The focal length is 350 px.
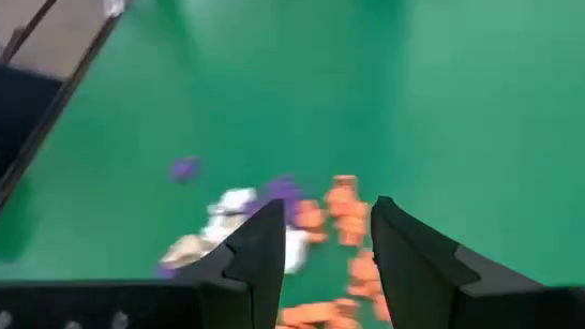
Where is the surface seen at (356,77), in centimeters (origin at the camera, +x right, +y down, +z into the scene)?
(6.5, -8.9, 35.5)

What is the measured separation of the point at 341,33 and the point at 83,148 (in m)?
0.30

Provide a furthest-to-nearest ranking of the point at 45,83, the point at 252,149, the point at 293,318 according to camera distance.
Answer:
the point at 45,83
the point at 252,149
the point at 293,318

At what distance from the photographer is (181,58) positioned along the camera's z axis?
40.5cm

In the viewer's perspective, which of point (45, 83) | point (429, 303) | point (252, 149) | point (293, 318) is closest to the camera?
point (429, 303)

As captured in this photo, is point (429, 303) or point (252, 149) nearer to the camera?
point (429, 303)

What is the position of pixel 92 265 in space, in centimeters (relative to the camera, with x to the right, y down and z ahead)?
(-16.8, 8.4, 29.6)

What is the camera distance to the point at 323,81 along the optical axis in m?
0.36

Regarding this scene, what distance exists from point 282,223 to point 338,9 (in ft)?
1.25

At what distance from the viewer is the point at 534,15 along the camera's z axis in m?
0.36

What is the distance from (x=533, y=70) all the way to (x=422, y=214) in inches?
7.53

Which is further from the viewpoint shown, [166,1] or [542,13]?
[166,1]

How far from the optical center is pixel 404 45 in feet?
1.20

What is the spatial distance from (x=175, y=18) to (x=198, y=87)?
133mm

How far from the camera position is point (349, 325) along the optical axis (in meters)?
0.24

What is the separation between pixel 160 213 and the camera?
310 millimetres

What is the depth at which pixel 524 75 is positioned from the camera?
0.33m

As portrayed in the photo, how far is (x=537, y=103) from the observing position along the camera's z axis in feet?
1.03

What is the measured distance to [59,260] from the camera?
30.2 centimetres

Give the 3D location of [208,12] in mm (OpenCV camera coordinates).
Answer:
(-108, -195, 440)

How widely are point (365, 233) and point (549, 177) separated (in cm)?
15.7

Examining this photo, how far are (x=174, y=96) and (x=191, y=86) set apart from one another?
2.2 cm

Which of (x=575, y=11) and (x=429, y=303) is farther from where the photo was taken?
(x=575, y=11)
